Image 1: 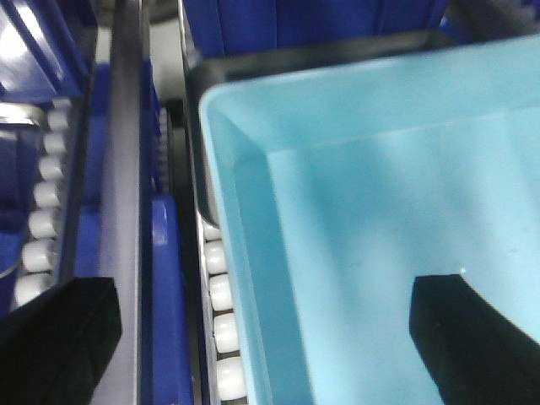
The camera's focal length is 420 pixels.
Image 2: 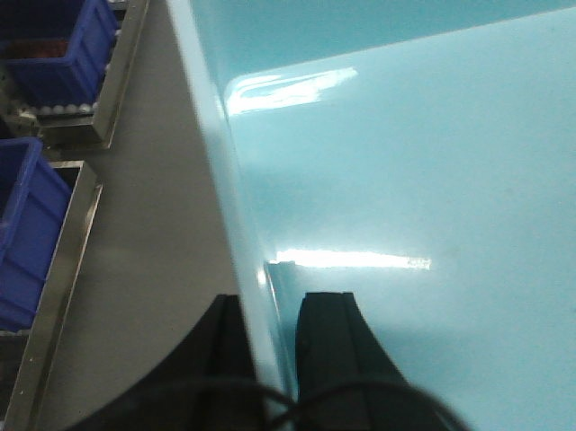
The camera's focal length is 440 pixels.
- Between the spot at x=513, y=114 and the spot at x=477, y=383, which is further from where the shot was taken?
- The spot at x=513, y=114
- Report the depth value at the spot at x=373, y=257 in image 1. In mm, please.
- 303 mm
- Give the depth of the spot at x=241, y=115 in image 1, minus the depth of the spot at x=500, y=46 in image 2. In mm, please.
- 78 mm
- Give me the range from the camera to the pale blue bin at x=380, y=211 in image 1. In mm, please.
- 314 mm
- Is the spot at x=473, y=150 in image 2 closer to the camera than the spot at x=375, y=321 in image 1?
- Yep
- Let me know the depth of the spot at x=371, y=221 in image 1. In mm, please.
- 311 mm
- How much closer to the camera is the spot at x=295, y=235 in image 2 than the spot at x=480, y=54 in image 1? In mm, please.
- 73 mm
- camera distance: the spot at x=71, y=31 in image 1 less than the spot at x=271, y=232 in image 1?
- Nope
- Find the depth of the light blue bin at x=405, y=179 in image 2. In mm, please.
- 195 mm
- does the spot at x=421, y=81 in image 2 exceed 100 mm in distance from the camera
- Yep
